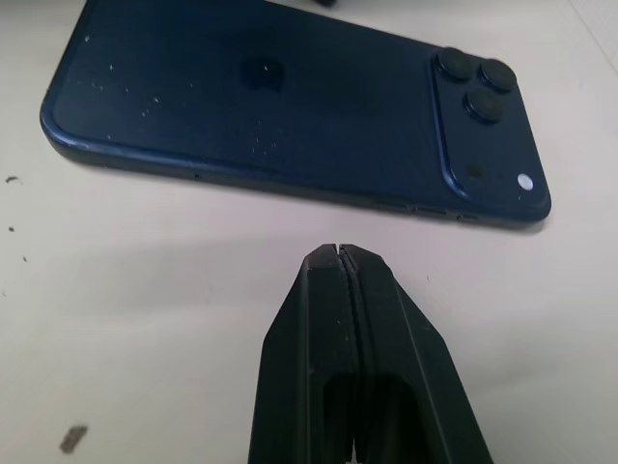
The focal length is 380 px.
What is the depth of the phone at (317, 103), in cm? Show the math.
True size ≈ 18.0 cm
Opposite edges: (59, 64), (532, 137)
Size in the image = √((532 - 59)² + (137 - 64)²) = 479 px
Distance from the camera = focal length · true size / size in the image = 380 · 18.0 / 479 = 14.3 cm
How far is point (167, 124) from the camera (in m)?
0.117
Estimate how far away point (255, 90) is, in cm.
13.1
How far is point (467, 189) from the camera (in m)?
0.137
